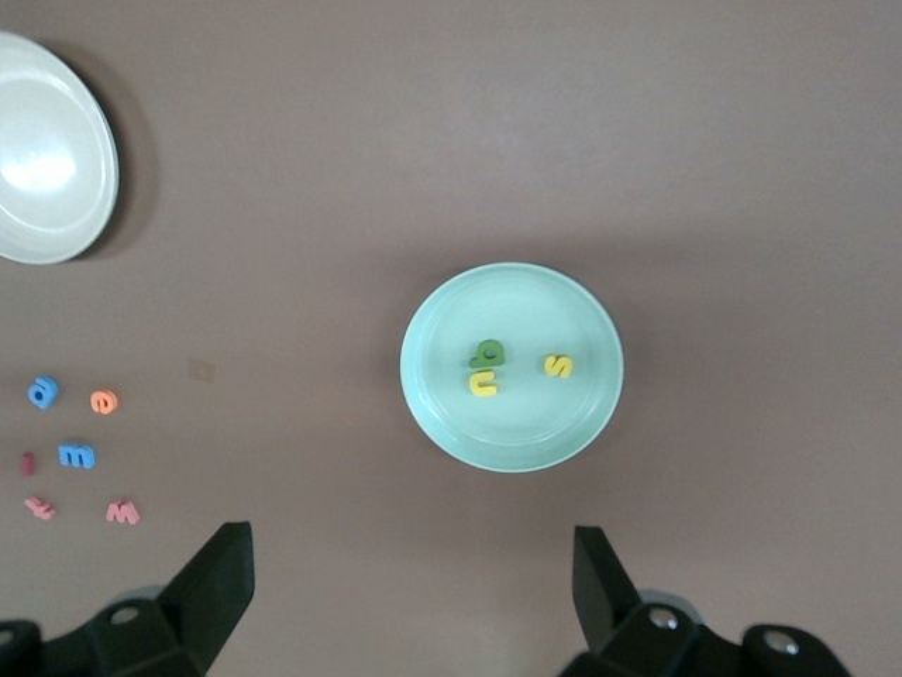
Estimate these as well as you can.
### Please estimate how far the blue plate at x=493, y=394 lies ahead of the gripper tips along its pointing axis. In millimetres, please.
349 millimetres

### Sighting down the gripper, is the blue plate within 30 millimetres of that line? (Y/N)
N

